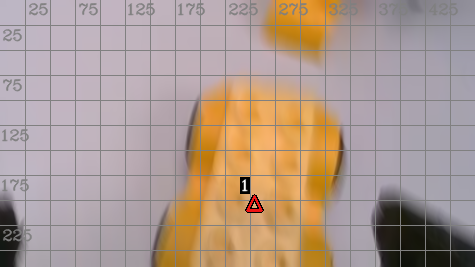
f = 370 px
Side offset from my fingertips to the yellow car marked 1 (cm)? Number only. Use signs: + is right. +1.9
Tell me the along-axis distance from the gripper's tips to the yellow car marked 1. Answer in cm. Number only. 2.1
